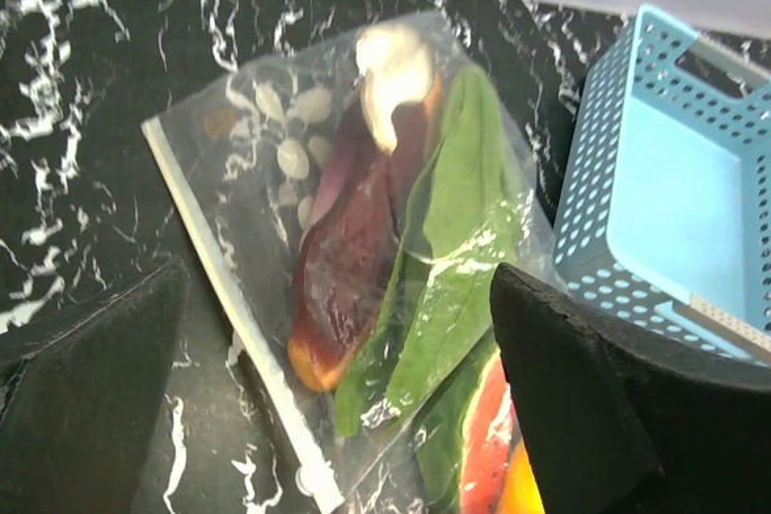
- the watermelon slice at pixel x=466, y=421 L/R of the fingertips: right
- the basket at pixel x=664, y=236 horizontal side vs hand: right
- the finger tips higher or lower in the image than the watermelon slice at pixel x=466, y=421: higher
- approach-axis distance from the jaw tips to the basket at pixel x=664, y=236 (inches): 7.7
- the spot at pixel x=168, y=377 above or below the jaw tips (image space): below
